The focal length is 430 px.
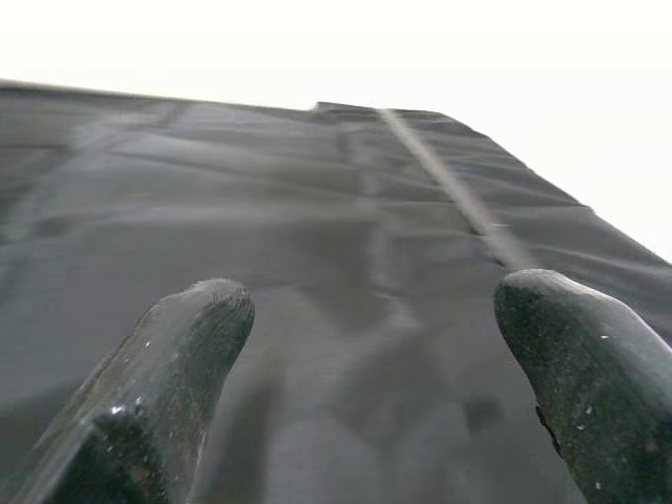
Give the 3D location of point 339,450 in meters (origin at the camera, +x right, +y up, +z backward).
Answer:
(0.001, -0.069, -0.144)

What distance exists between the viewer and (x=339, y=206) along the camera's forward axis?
0.295 m

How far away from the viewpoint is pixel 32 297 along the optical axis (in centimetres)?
18.4

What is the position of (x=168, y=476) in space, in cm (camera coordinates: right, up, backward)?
(-2.6, -3.5, -6.5)

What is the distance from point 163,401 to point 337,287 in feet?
0.526

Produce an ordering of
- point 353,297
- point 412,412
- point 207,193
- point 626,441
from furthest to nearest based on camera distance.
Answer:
1. point 207,193
2. point 353,297
3. point 412,412
4. point 626,441

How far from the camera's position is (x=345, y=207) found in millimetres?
294

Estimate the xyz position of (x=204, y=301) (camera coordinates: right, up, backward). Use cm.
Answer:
(-2.5, -1.0, -8.0)

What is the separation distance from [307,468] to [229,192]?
0.204 meters

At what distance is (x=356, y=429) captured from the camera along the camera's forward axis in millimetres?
152

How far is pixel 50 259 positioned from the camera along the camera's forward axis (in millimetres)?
207

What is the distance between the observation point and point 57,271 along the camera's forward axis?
0.201 metres

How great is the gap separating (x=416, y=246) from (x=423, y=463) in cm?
13.7

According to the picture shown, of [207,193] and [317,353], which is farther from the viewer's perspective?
[207,193]

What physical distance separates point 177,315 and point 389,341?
0.427 ft

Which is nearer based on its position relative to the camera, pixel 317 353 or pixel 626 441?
pixel 626 441

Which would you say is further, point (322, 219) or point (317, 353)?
point (322, 219)

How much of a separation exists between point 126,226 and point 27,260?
51 millimetres

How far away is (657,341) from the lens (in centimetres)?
6.1

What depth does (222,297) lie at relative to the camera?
8.6 centimetres

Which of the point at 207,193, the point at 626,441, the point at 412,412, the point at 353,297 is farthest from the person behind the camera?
the point at 207,193

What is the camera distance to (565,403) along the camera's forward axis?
7.5 cm
